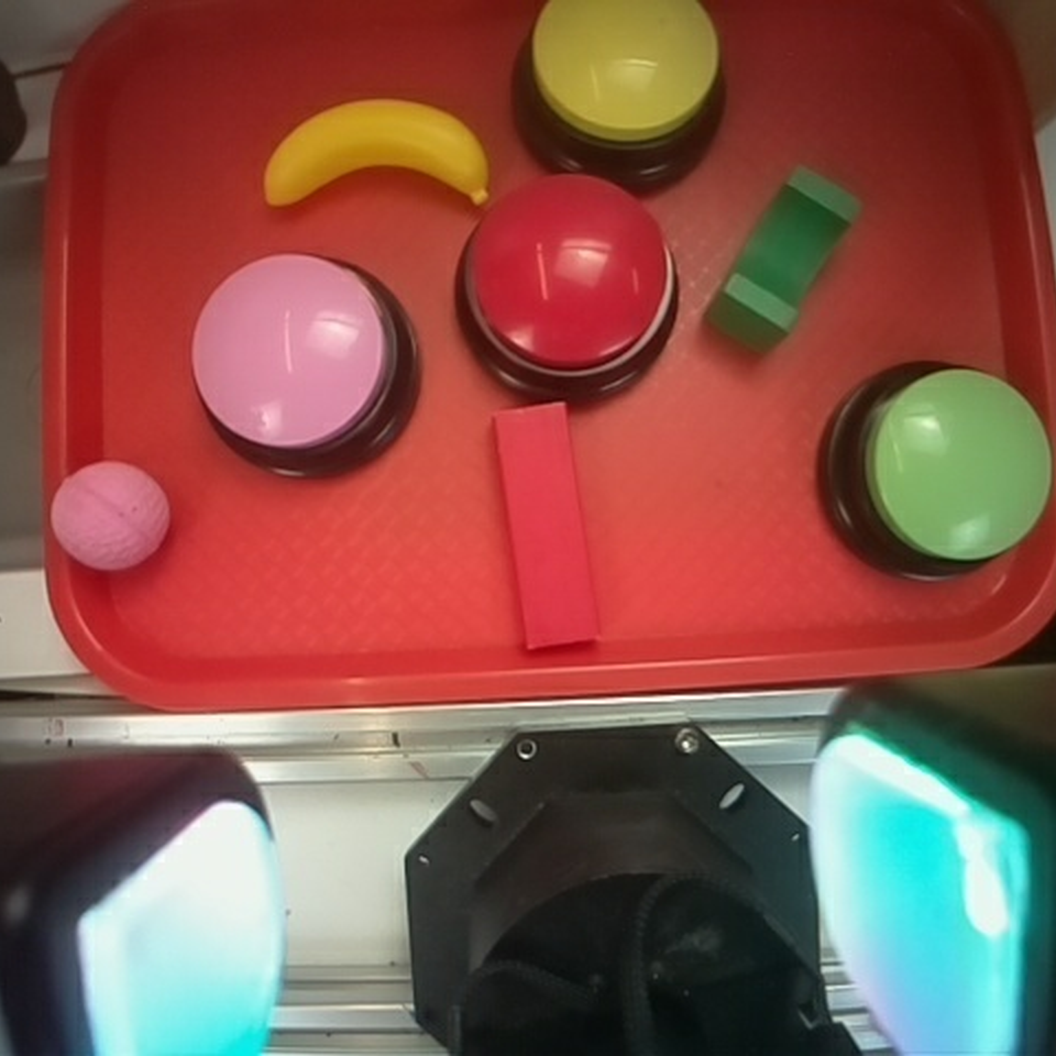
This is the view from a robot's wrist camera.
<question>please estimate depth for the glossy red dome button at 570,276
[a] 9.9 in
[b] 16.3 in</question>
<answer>[a]</answer>
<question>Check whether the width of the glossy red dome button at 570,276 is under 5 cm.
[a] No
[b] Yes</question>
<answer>[a]</answer>
